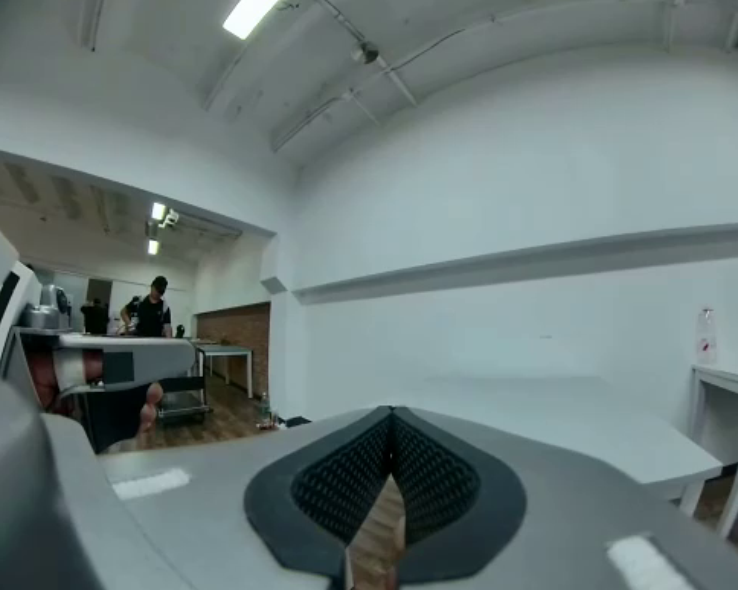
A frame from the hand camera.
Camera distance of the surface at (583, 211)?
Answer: It's about 0.82 m away.
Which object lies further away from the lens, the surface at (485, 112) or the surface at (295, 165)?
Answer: The surface at (295, 165) sits farther back.
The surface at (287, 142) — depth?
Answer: About 2.18 m from the camera.
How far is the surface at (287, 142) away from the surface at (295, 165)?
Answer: The distance is about 0.39 m.
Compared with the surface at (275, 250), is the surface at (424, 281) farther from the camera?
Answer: No.
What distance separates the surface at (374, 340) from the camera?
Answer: About 1.76 m.
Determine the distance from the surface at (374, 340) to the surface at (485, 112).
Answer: 1.86 m
